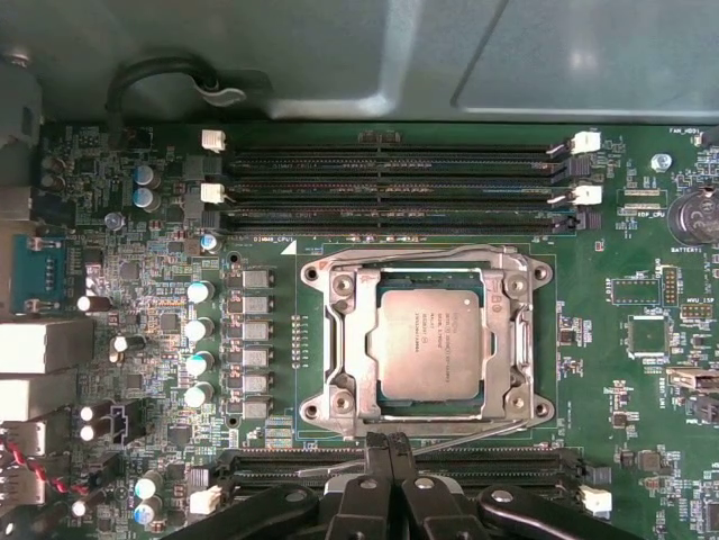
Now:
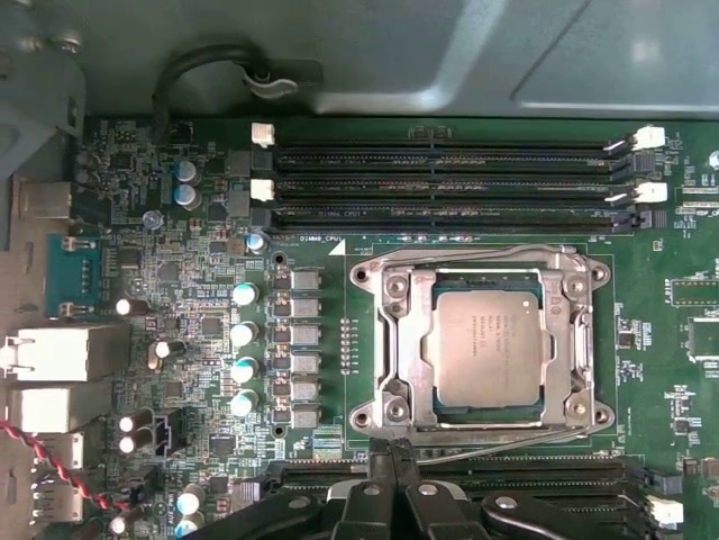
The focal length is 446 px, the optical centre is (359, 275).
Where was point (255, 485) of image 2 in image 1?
[205, 472]
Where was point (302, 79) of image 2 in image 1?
[252, 87]
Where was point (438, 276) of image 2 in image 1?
[383, 275]
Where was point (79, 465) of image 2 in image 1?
[41, 451]
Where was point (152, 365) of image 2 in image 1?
[113, 358]
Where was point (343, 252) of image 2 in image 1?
[294, 252]
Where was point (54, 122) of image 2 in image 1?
[8, 131]
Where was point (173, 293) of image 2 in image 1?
[134, 290]
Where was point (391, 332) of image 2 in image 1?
[338, 328]
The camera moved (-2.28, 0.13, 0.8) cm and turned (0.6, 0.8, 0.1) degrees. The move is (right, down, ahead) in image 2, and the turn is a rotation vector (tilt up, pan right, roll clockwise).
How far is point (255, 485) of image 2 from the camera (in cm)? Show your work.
Match in image 1: (205, 472)
Lens distortion: small
With the camera's turn undone = (205, 472) rotated by (-0.6, -0.8, -0.1) degrees = (198, 479)
Parallax in x = 198 - 255 = -57 px
Pixels from centre = 198 - 359 = -161 px
Depth = (focal length * move right - pixels from centre * move ahead) / parallax = (446 * (-2.28) - (-161) * 0.8) / (-57) = (-1016.88 - (-128.8)) / (-57) = -888.08 / (-57) = 15.6 cm
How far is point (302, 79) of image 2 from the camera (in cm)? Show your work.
Match in image 1: (252, 87)
Lens distortion: small
With the camera's turn undone = (252, 87) rotated by (-0.6, -0.8, -0.1) degrees = (246, 92)
Parallax in x = 246 - 302 = -56 px
Pixels from centre = 246 - 359 = -113 px
Depth = (focal length * move right - pixels from centre * move ahead) / parallax = (446 * (-2.28) - (-113) * 0.8) / (-56) = (-1016.88 - (-90.4)) / (-56) = -926.48 / (-56) = 16.5 cm
